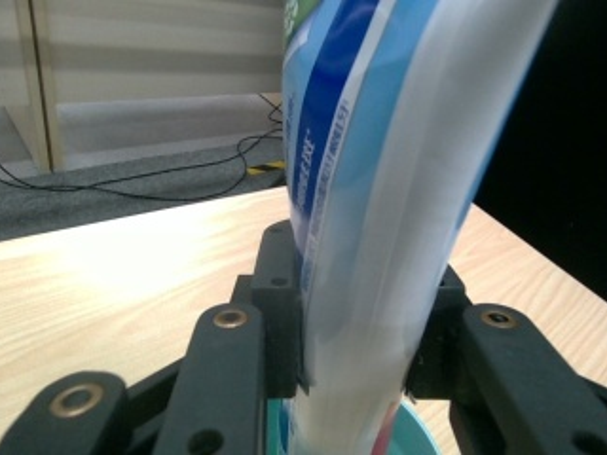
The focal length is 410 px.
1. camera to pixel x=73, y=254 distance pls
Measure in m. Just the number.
0.31
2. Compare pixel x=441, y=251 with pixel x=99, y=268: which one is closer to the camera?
pixel x=441, y=251
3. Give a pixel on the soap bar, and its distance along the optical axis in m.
Not found.
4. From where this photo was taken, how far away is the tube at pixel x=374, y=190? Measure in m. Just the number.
0.06
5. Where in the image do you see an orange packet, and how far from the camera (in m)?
Not in view.
